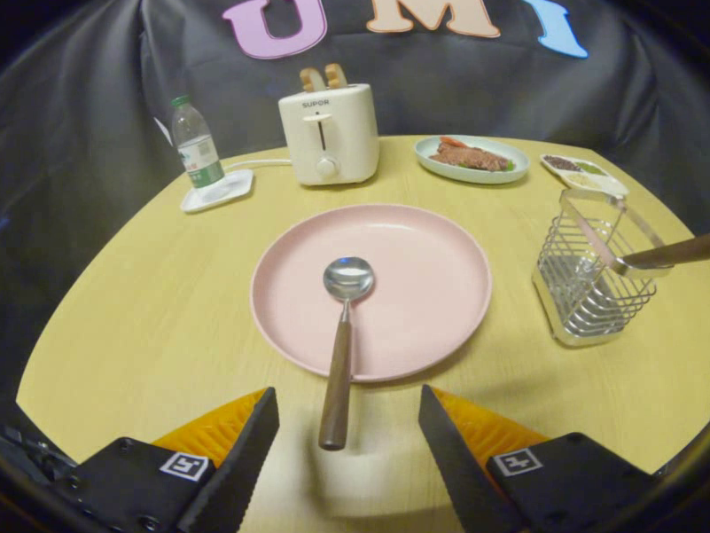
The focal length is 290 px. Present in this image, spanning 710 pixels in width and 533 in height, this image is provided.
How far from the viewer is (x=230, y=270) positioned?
30.5 centimetres

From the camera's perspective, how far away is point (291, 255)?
28.7cm

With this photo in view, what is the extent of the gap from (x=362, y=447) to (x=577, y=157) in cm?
79.3

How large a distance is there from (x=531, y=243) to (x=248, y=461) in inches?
13.28

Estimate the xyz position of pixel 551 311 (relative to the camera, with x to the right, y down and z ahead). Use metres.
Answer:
(0.164, 0.041, 0.199)

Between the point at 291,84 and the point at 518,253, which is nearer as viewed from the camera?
the point at 518,253

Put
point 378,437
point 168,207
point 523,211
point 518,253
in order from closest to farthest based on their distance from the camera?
point 378,437
point 518,253
point 523,211
point 168,207

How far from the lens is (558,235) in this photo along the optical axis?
191 millimetres

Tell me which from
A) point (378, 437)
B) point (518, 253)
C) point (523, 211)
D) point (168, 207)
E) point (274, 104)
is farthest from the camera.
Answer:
point (274, 104)

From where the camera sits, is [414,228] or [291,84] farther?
[291,84]

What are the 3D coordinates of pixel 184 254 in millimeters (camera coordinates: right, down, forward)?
(-230, -21, 346)

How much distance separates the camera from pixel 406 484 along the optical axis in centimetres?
12.5

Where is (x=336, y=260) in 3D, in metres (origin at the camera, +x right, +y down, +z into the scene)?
(-0.018, -0.007, 0.276)

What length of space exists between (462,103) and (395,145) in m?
0.266

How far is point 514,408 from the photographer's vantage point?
155mm

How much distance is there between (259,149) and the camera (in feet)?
2.427

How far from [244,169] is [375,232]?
38.8 centimetres

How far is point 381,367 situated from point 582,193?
22.8 cm

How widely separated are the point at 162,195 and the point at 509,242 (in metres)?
0.701

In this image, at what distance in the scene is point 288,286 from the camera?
0.863 ft

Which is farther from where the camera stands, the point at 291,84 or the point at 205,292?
the point at 291,84

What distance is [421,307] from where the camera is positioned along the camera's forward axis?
0.233m

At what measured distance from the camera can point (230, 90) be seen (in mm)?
603
